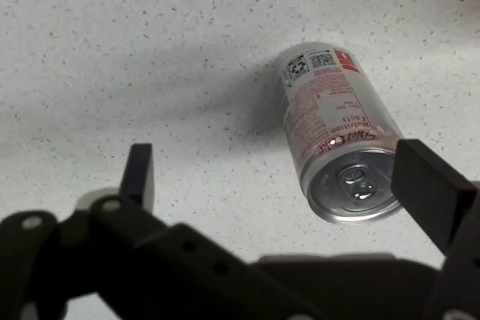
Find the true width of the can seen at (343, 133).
5.3cm.

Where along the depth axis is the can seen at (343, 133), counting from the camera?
21.7cm.

